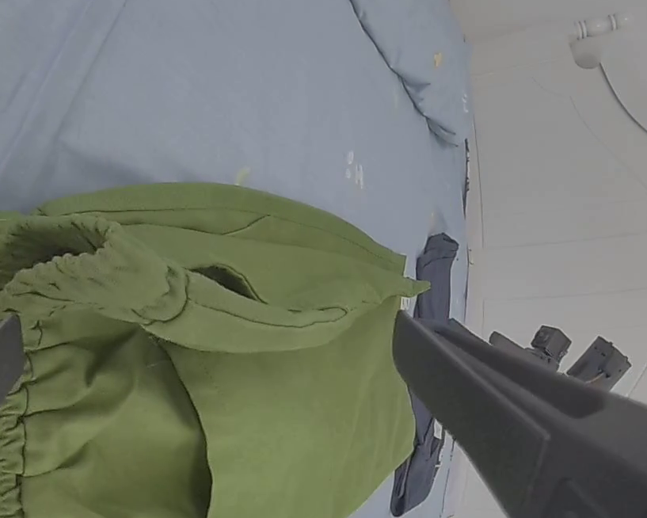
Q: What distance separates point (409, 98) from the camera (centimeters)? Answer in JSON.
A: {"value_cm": 68.6}
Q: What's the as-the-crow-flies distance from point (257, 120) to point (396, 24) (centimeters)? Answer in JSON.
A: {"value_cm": 37.9}
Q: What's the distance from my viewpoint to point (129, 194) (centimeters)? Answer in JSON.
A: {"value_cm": 17.0}
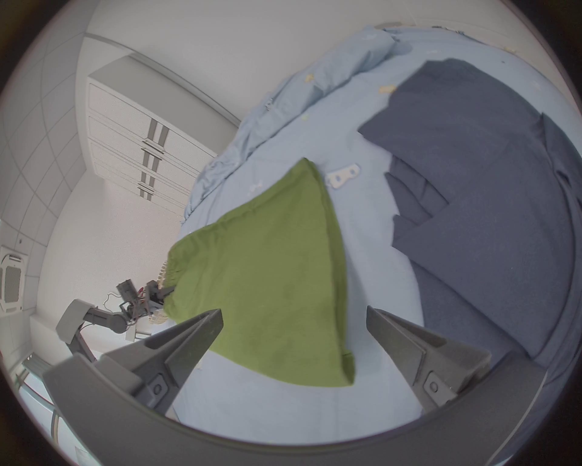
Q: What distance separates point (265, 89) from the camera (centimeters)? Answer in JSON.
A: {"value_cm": 106.2}
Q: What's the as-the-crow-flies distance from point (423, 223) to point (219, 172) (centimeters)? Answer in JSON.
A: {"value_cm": 75.8}
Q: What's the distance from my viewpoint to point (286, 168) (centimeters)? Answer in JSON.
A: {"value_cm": 29.3}
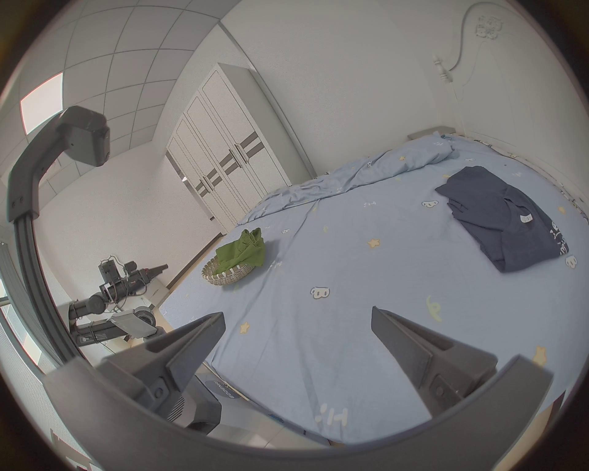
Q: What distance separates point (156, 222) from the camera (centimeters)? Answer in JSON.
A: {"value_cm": 257.0}
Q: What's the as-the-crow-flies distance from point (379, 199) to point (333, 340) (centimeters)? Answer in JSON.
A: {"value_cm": 53.6}
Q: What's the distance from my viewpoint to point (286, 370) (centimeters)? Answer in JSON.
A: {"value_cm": 24.4}
